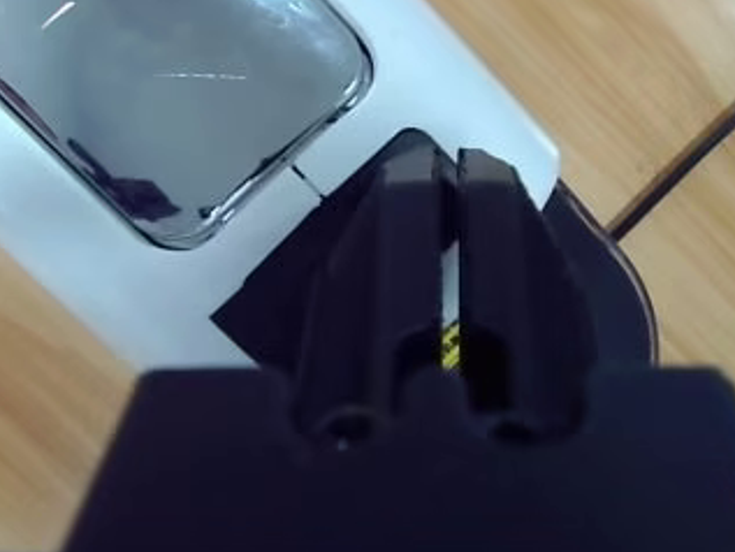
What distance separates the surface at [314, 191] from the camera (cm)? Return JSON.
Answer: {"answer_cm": 12}
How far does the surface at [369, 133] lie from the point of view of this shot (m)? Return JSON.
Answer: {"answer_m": 0.12}
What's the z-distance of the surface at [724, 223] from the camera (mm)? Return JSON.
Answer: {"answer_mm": 359}
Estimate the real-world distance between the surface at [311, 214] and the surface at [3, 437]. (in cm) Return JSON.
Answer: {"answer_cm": 27}
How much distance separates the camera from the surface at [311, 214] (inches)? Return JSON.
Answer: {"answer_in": 5}
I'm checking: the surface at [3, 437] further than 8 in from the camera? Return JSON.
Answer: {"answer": true}
